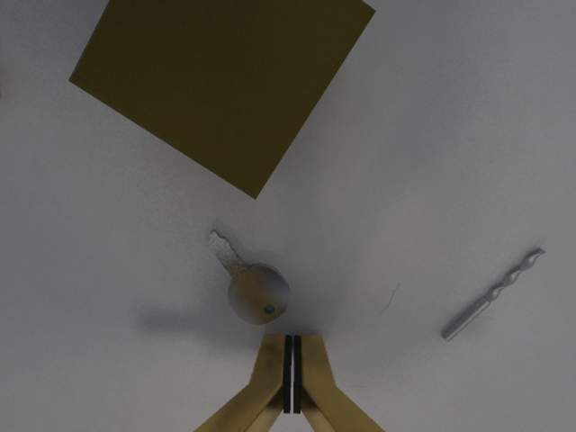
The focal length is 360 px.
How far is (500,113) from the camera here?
0.13 meters

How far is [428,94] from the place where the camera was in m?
0.12

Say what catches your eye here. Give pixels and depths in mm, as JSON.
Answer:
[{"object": "cube", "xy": [220, 74], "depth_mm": 77}, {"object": "key", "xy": [251, 284], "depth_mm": 134}]

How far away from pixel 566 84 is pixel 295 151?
0.317ft

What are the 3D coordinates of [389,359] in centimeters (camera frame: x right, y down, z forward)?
(4.1, 5.8, 14.4)

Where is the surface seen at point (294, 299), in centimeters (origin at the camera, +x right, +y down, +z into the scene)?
(0.3, 3.2, 13.9)

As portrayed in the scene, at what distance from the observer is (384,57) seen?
122mm

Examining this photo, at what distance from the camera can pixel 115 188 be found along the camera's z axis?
13.0 cm

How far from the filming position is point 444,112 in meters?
0.13

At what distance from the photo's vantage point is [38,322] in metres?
0.14

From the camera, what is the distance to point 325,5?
0.245ft

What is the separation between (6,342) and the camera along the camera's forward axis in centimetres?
14.2
